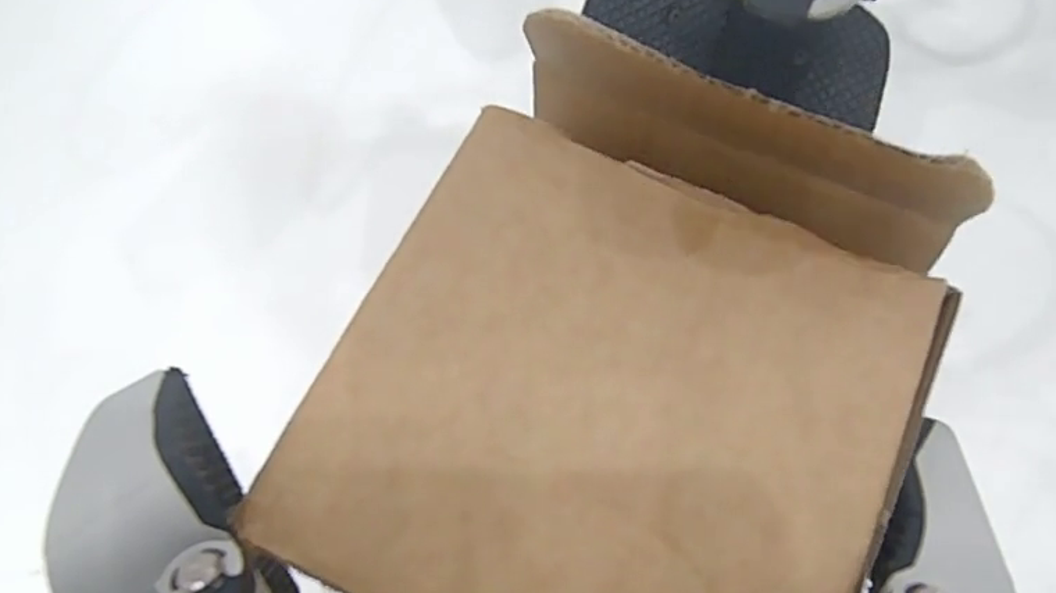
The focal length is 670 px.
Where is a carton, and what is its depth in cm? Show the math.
Location: (619, 465)
Endpoints: (367, 296), (897, 490)
Span in the image = √((897 - 367)² + (490 - 296)²) = 564 px
Physical span ≈ 8.1 cm
Distance = focal length · physical span / span in the image = 670 · 8.1 / 564 = 9.6 cm
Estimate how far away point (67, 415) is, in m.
0.178
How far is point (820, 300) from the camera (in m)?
0.099
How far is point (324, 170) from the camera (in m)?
0.207
